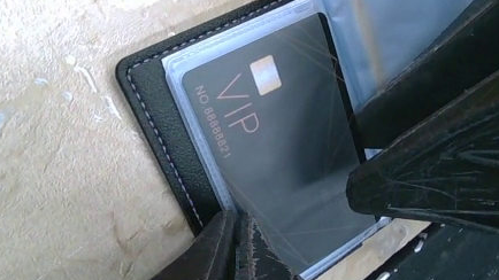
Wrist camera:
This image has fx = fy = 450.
Query: Given the gripper's current pointing direction, how far ahead of the fingertips is the dark grey card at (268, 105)? Use meters.
Result: 0.031 meters
Query: Which direction, left or right, aligns the end effector with the dark grey card?
Result: right
Query: how far forward along the gripper's axis is the card holder at (385, 1) relative to the finger tips
Use meters.
Result: 0.073 meters
Query: Does aligning the hand with the card holder at (385, 1) involve moving right?
Result: yes
